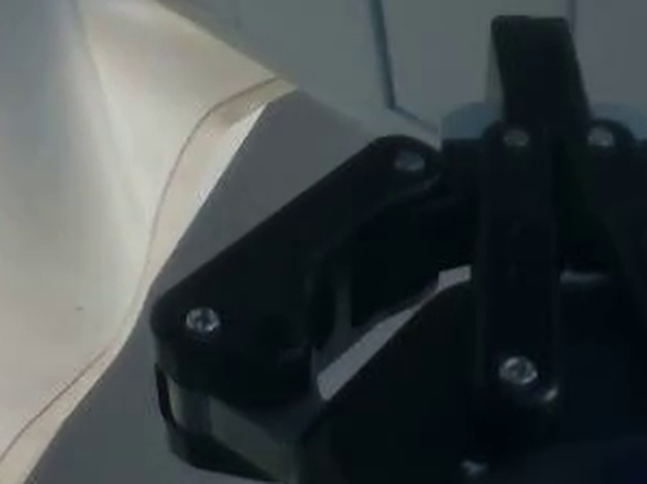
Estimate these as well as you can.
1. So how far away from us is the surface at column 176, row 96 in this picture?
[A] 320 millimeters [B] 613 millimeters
[B]
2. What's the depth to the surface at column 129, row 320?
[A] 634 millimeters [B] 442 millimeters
[A]
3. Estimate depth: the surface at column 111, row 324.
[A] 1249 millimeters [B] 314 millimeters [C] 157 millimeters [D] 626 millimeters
[D]
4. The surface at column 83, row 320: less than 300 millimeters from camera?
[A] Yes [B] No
[B]
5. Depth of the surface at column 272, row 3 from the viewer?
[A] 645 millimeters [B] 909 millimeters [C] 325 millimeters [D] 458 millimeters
[D]
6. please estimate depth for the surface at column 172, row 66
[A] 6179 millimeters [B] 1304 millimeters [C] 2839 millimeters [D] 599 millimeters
[D]
